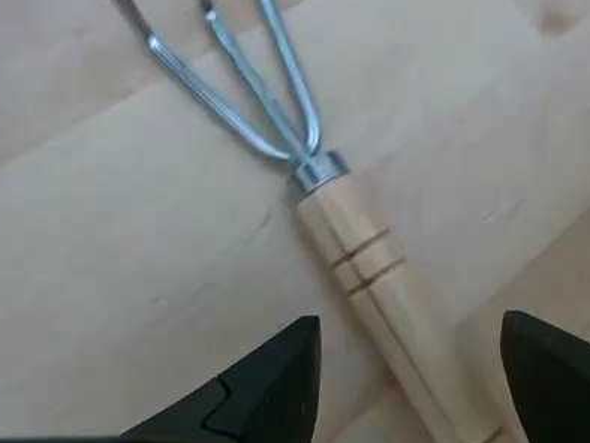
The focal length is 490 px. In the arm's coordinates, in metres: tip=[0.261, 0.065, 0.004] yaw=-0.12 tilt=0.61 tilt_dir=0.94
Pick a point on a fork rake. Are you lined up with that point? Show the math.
Fork rake: at (328, 210)
Where the gripper would land if it went straight down: (408, 330)
Error right in the picture ≈ -0.018 m
Error up in the picture ≈ 0.027 m
Picture right, in the arm's axes = (cos(yaw), sin(yaw)) = (cos(-0.12), sin(-0.12)) = (0.993, -0.120)
Picture up, in the arm's axes = (-sin(yaw), cos(yaw)) = (0.120, 0.993)
Move = error right · picture right + error up · picture up = -0.018 · (0.993, -0.120) + 0.027 · (0.120, 0.993) = (-0.015, 0.029) m
Goal = tip + move = (0.261, 0.065) + (-0.015, 0.029) = (0.246, 0.094) m
Distance to move = √((-0.015)² + 0.029²) = 0.033 m
Lined up (within 0.02 m)? 0.033 ≥ 0.02, so no
